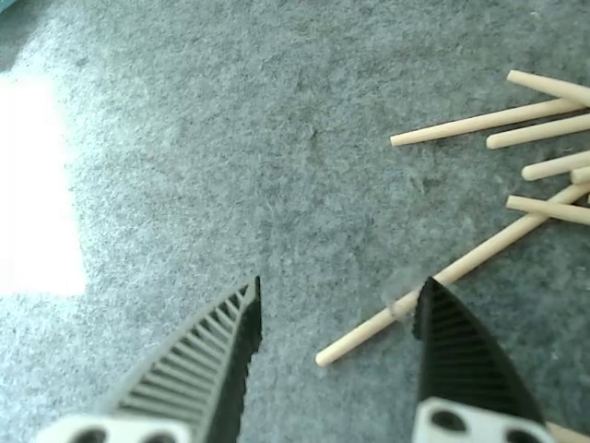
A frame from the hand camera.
depth difference (the point at (x=48, y=148) farther than the point at (x=532, y=93)) - 9.1 centimetres.
depth difference (the point at (x=85, y=90) farther than the point at (x=175, y=126)) - 3.7 centimetres.
depth difference (the point at (x=152, y=101) farther than the point at (x=527, y=69)) - 7.0 centimetres.
the point at (x=120, y=188) range from camera - 23.5 centimetres.
3D distance between the point at (x=175, y=126) and the point at (x=120, y=188) - 4.7 centimetres.
the point at (x=85, y=90) / the point at (x=48, y=148) distance - 4.4 centimetres.
